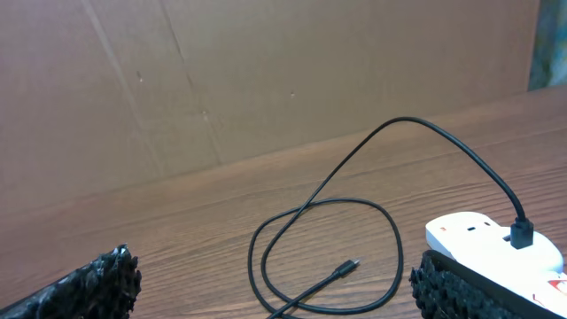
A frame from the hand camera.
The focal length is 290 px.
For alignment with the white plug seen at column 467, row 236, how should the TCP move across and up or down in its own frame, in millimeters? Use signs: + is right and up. [+179, -112]
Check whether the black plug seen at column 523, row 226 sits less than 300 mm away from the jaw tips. yes
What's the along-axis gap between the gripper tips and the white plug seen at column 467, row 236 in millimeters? 149
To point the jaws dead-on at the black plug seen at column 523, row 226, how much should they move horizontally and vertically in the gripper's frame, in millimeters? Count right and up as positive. [+175, -60]
